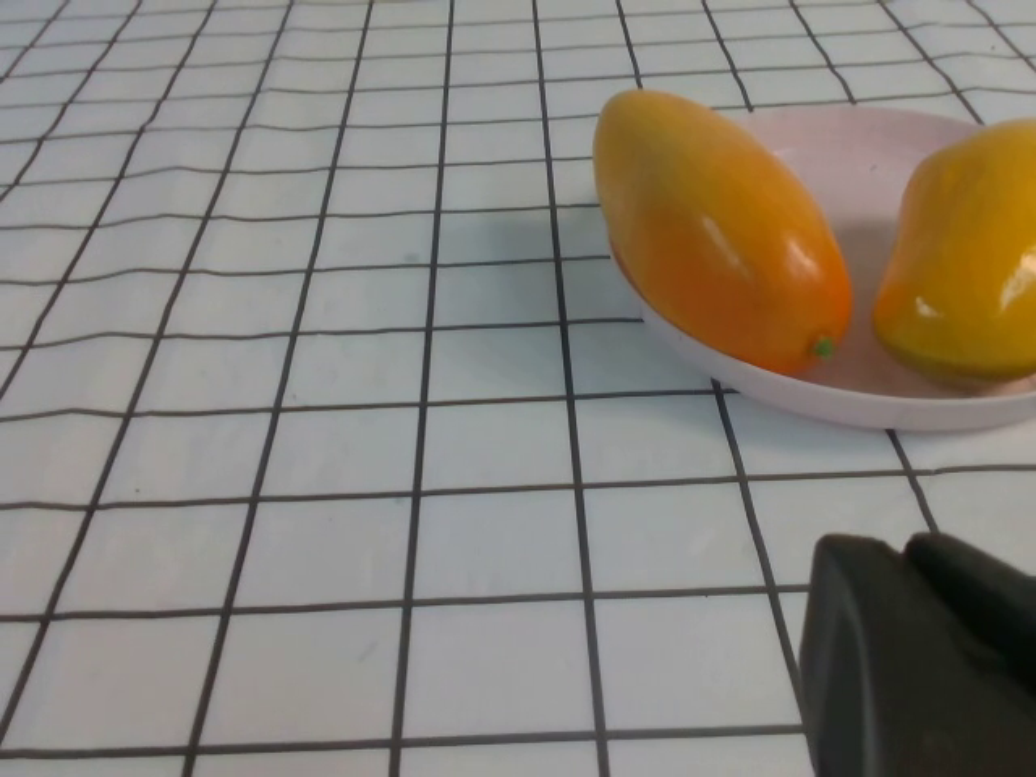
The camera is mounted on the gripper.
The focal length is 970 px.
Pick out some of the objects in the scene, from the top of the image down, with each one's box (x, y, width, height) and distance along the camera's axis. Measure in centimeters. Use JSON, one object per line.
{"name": "orange yellow mango", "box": [592, 91, 259, 283], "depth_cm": 28.7}
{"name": "pink plate", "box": [630, 105, 406, 326], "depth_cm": 39.7}
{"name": "orange yellow mango", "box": [873, 118, 163, 264], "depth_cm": 27.2}

